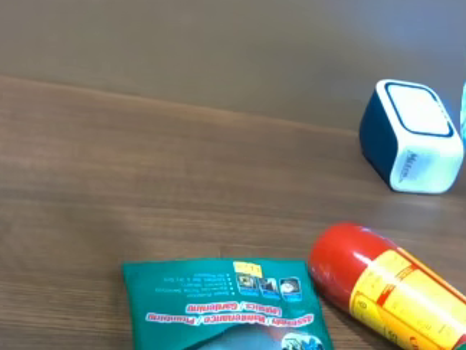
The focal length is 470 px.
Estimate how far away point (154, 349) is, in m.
0.273
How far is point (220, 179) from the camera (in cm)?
47.5
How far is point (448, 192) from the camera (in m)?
0.559
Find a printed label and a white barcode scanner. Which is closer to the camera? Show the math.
Printed label: at (416, 311), depth ≈ 29.3 cm
White barcode scanner: at (410, 138), depth ≈ 50.6 cm
Compare the depths: 29.3 < 50.6
Closer: printed label
